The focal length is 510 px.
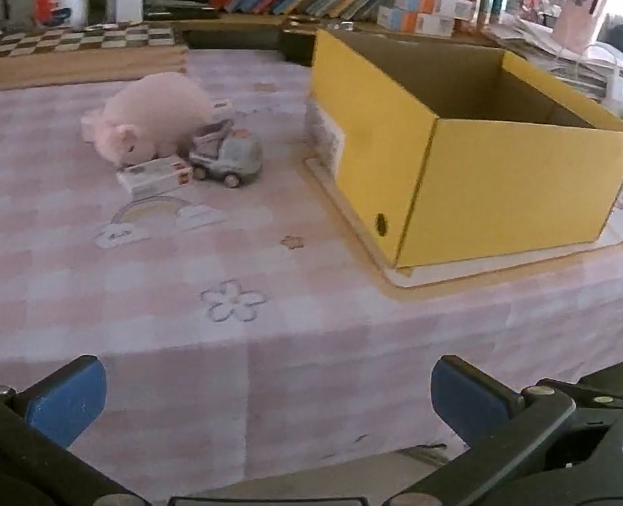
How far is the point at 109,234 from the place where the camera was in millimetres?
348

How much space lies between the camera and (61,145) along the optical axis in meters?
0.441

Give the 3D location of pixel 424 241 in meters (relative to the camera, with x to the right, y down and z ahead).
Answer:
(0.080, -0.008, 0.353)

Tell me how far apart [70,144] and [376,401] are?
36.5 cm

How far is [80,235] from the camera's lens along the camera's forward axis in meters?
0.341

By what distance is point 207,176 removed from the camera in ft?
1.381

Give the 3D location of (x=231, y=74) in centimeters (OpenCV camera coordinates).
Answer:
(-10.7, -24.2, 65.2)

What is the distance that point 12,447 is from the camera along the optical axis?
6.8cm

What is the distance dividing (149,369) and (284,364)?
8.4cm

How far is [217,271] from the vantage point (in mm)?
334

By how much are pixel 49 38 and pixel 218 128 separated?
372 mm

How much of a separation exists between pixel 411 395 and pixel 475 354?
0.060 m

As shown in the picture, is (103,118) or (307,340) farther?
(103,118)

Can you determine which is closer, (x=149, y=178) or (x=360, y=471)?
(x=149, y=178)

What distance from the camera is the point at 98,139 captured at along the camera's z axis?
0.392m

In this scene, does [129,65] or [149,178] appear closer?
[149,178]

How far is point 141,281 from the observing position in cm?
31.4
